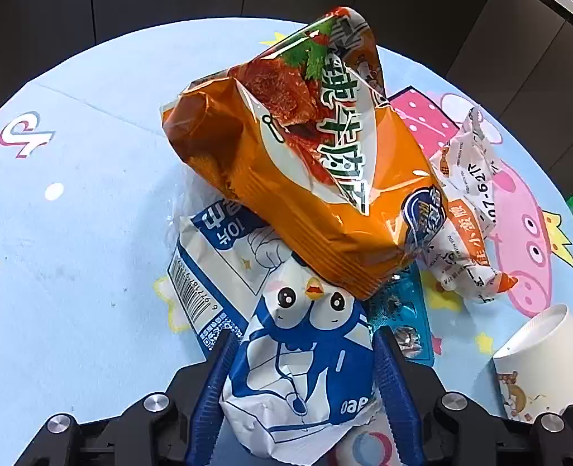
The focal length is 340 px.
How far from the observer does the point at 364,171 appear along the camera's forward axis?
13.6 cm

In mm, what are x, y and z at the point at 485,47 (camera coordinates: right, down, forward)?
(790, -777, 1084)

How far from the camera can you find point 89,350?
130 millimetres

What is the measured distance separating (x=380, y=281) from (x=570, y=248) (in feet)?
0.775

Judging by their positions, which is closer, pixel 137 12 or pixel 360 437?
pixel 360 437

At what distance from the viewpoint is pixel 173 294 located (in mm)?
153

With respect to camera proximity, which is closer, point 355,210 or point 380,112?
point 355,210

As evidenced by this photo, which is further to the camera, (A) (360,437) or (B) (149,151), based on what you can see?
(B) (149,151)

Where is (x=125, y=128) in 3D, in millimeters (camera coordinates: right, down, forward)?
(-109, -72, 207)

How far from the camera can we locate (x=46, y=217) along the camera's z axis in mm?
162

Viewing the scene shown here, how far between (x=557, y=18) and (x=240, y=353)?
143.0 centimetres

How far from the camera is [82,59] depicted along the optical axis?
0.248m

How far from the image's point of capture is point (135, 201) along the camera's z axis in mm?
178

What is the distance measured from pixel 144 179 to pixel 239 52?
0.539ft

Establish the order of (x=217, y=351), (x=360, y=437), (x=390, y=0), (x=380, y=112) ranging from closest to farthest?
(x=217, y=351) < (x=360, y=437) < (x=380, y=112) < (x=390, y=0)

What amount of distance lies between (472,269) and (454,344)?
4.5 centimetres

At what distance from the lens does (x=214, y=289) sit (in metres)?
0.124

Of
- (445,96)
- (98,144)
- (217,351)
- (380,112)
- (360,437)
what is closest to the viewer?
(217,351)

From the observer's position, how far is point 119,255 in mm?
159

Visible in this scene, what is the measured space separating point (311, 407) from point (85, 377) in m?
0.101

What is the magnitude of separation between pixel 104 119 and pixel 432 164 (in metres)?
0.224

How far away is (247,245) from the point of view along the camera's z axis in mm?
120

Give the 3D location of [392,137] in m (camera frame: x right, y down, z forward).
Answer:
(0.047, -0.043, 0.144)
